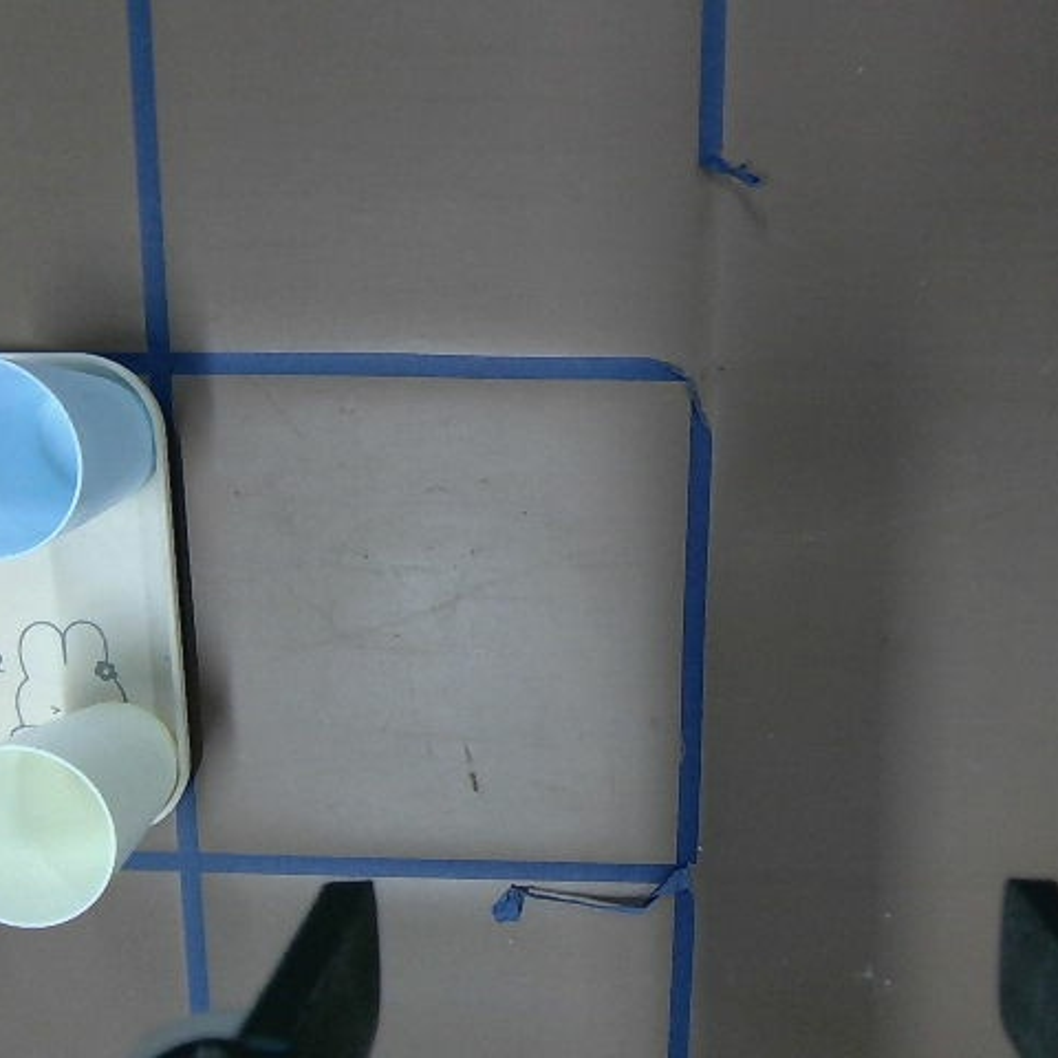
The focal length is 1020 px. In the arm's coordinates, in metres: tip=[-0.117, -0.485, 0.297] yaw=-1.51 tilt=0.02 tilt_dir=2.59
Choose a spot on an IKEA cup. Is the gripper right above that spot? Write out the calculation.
IKEA cup: pixel (25, 450)
Going straight down, the gripper lands at: (662, 570)
Gap right in the image: about -0.277 m
Gap up in the image: about 0.061 m
Image right, in the arm's axes = (cos(yaw), sin(yaw)) = (cos(-1.51), sin(-1.51)) = (0.061, -0.998)
Image up, in the arm's axes = (-sin(yaw), cos(yaw)) = (0.998, 0.061)
Move = gap right * image right + gap up * image up = -0.277 * (0.061, -0.998) + 0.061 * (0.998, 0.061) = (0.044, 0.280) m
New position = tip + move = (-0.117, -0.485) + (0.044, 0.280) = (-0.073, -0.205) m
Length of the move = sqrt(0.044^2 + 0.280^2) = 0.283 m
Lined up (within 0.02 m)? 0.283 >= 0.02, so no
